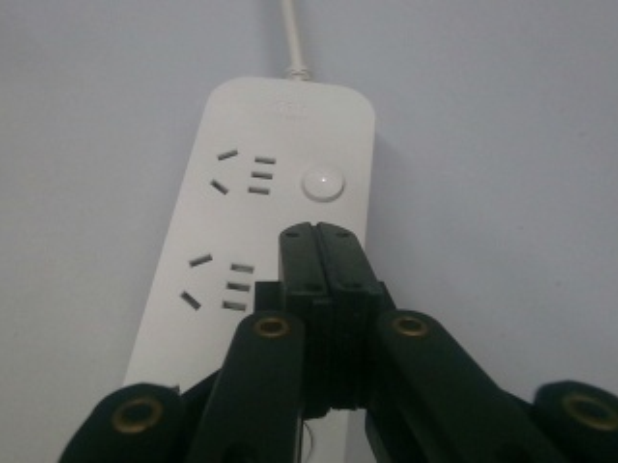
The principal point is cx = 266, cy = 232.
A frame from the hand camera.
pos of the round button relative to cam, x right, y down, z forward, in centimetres [2.0, -1.8, 14.7]
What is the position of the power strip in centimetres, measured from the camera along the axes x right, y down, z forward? [0.4, -2.2, 15.1]
